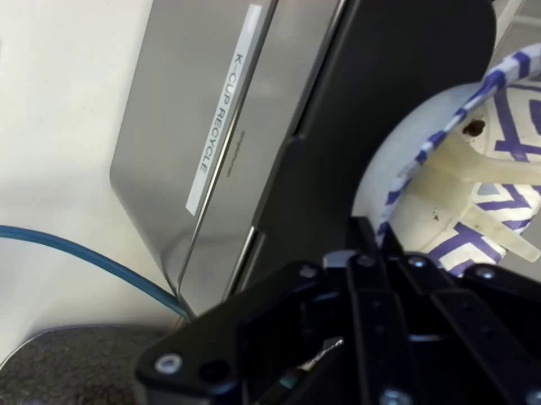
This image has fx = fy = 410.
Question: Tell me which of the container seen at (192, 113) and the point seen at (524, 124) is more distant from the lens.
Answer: the container

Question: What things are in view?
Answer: Labeled metal container, cord, patterned liner, black gripper

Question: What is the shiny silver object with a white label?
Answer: It is a metal container labeled for K-cup recycling.

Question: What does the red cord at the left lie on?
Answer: The cord is blue; it's against a white surface.

